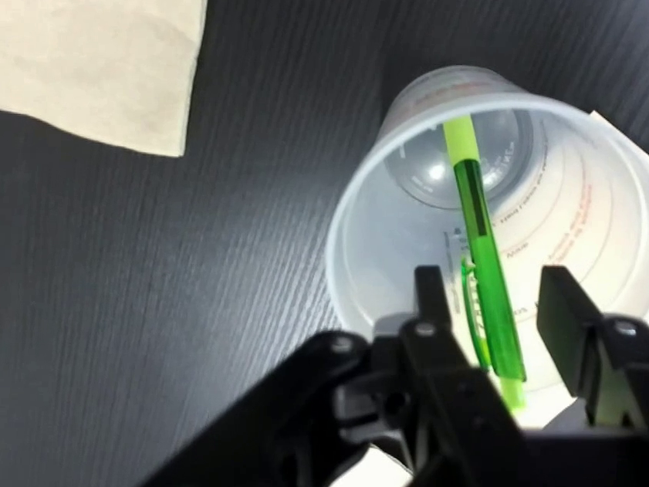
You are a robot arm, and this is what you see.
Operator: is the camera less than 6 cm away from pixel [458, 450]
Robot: nope
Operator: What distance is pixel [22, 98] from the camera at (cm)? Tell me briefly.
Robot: The distance from the camera to pixel [22, 98] is 25.3 cm.
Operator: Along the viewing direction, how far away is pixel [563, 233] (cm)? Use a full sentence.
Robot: The distance between the camera and pixel [563, 233] comes out to 20.4 cm.
